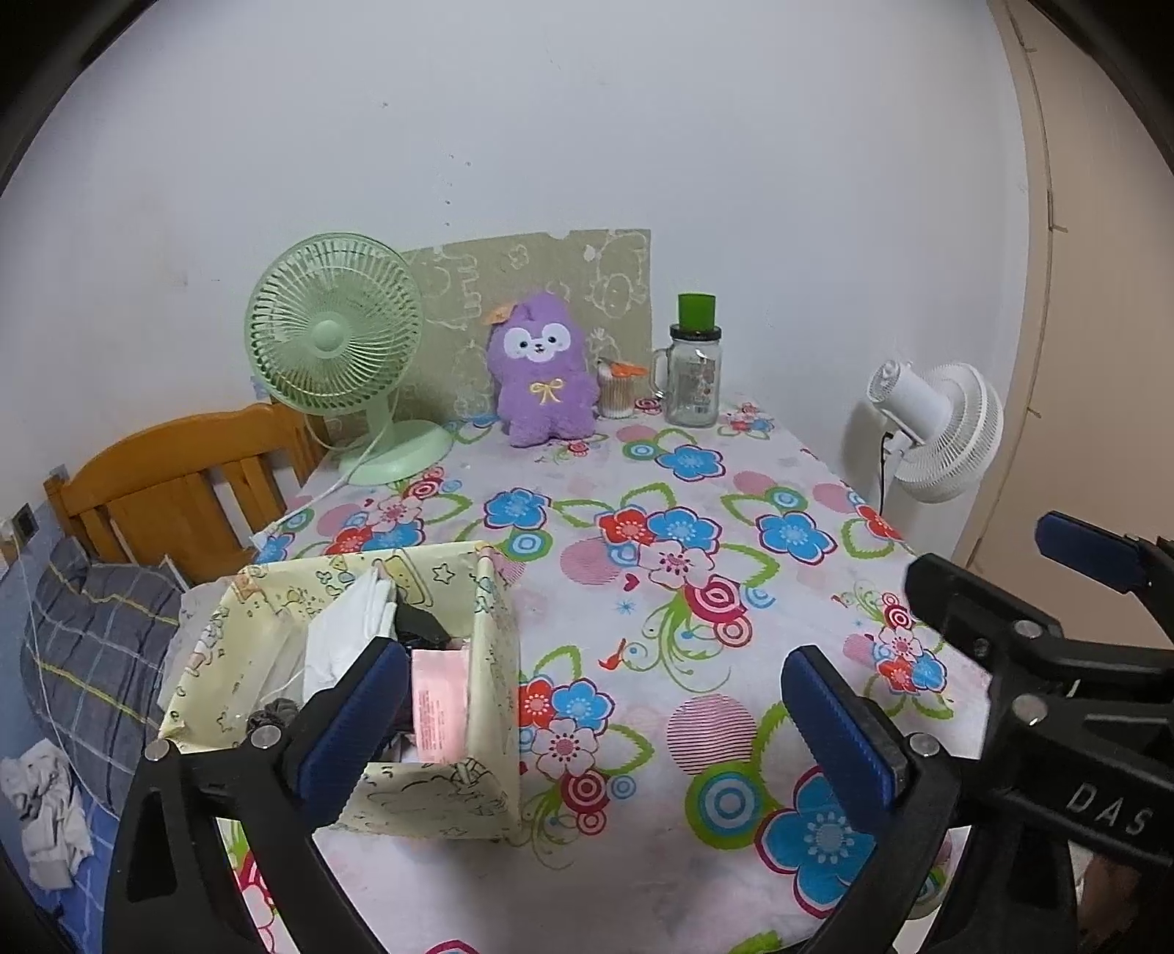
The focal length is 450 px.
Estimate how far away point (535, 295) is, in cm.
62.0
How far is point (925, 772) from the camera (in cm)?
5.3
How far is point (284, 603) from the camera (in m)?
0.27
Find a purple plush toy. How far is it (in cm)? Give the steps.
Pixel: (548, 395)
Opposite edges: (496, 379), (584, 360)
Size in the image = √((584 − 496)² + (379 − 360)²) = 90 px
Physical size ≈ 12.3 cm
Distance = focal length × physical size / size in the image = 450 × 12.3 / 90 = 61.5 cm
